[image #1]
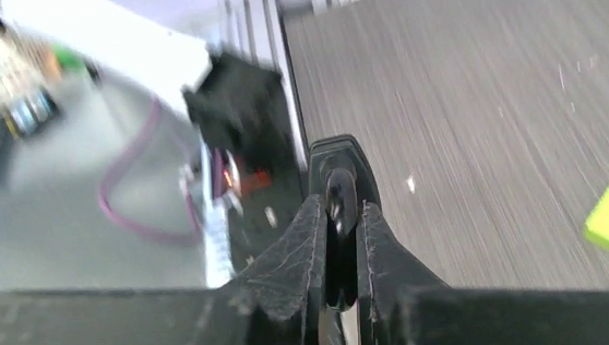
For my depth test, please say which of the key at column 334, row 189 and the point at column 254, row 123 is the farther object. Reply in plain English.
It would be the point at column 254, row 123.
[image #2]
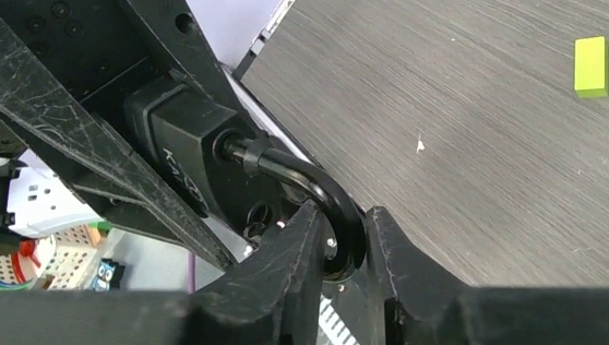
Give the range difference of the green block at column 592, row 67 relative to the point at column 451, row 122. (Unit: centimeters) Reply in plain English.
-10.3 centimetres, approximately.
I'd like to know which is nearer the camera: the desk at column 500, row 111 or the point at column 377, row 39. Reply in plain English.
The desk at column 500, row 111, it seems.
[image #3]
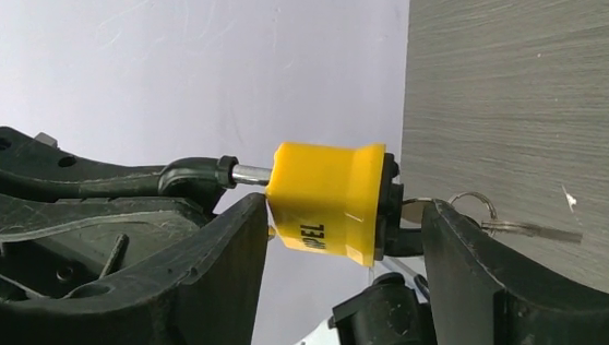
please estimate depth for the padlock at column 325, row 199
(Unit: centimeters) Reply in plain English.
Around 13.6 centimetres.
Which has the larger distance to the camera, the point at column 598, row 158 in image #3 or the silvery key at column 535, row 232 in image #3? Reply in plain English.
The silvery key at column 535, row 232 in image #3, by depth.
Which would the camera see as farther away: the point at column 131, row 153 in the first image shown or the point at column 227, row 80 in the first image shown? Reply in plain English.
It's the point at column 131, row 153 in the first image shown.
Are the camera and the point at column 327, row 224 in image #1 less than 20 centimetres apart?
yes
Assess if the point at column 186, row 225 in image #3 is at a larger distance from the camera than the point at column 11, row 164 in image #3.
no
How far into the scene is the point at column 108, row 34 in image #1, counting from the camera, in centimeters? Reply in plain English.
I'd estimate 44.1 centimetres.
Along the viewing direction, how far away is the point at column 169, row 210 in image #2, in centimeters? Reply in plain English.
The camera is 17.2 centimetres from the point at column 169, row 210 in image #2.
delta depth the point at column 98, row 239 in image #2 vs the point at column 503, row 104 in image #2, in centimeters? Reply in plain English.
Around 39.7 centimetres, I think.
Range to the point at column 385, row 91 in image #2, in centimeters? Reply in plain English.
56.2 centimetres.
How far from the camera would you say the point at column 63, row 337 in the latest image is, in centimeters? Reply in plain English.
Somewhere near 5.0 centimetres.
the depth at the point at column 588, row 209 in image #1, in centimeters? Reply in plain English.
Maybe 41.0 centimetres.
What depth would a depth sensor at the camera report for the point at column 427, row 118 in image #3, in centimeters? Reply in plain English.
That's 58.3 centimetres.
